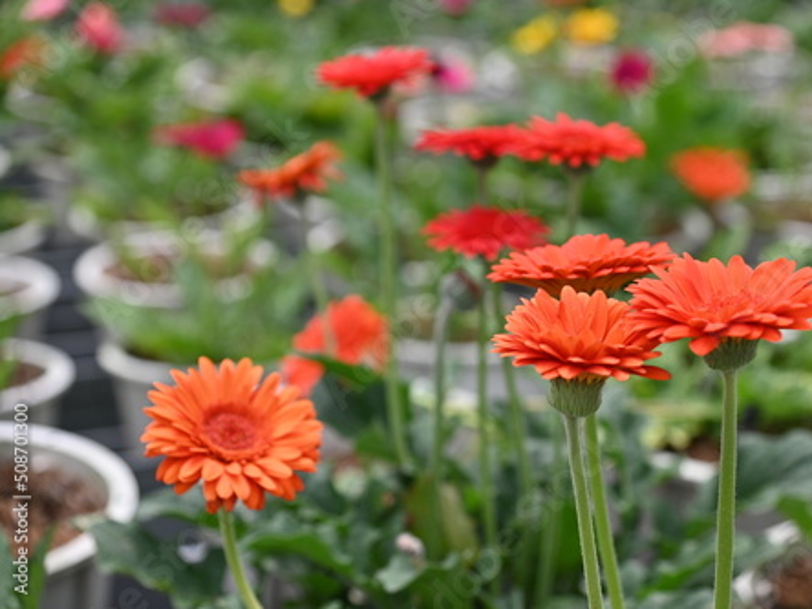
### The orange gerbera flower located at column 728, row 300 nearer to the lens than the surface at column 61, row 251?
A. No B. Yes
B. Yes

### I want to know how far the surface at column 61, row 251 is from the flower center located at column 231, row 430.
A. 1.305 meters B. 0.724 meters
A. 1.305 meters

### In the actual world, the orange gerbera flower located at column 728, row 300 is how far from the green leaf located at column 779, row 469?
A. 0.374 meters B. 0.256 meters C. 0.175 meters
A. 0.374 meters

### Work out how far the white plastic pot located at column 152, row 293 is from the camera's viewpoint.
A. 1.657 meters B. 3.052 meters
A. 1.657 meters

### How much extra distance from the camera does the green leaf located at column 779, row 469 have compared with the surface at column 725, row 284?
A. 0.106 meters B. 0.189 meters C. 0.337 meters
C. 0.337 meters

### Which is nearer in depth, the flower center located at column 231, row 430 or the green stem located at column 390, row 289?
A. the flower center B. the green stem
A. the flower center

